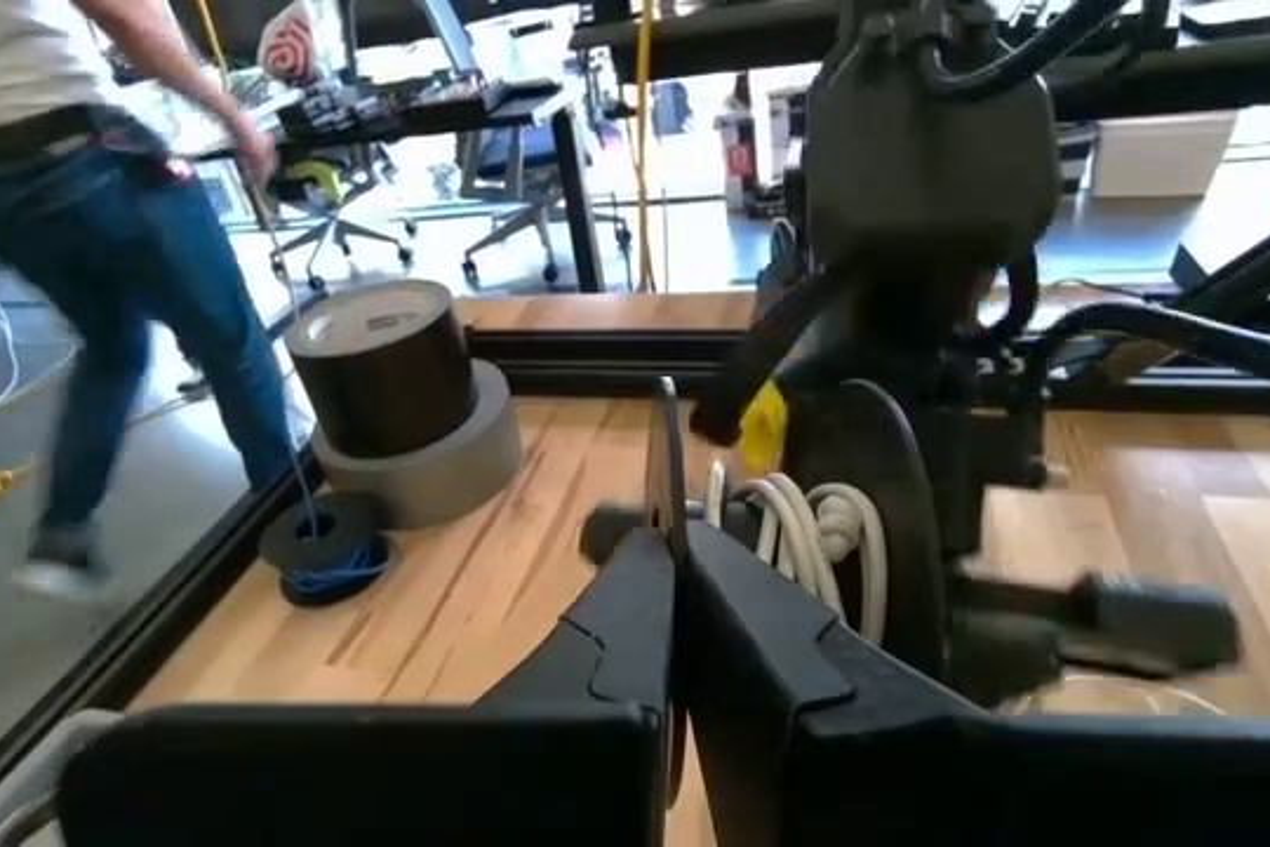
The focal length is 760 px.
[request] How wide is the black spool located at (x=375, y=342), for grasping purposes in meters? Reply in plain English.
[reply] The estimated width of the black spool located at (x=375, y=342) is 0.099 m.
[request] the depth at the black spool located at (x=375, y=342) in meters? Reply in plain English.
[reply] From where the picture was taken, the black spool located at (x=375, y=342) is about 0.440 m away.
